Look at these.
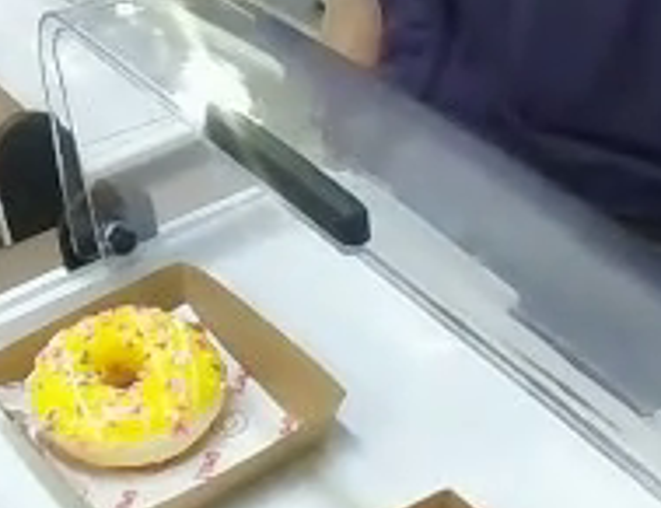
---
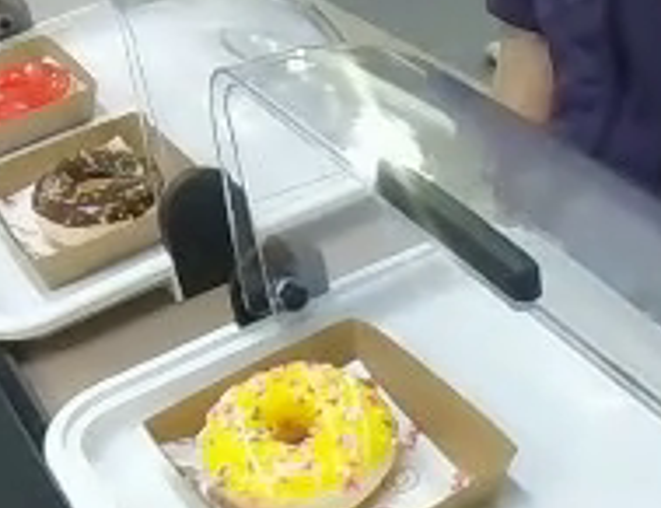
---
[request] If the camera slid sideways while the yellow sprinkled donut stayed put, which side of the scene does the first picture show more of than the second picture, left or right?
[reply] right
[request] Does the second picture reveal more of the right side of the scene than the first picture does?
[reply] no
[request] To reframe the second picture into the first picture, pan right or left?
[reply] right
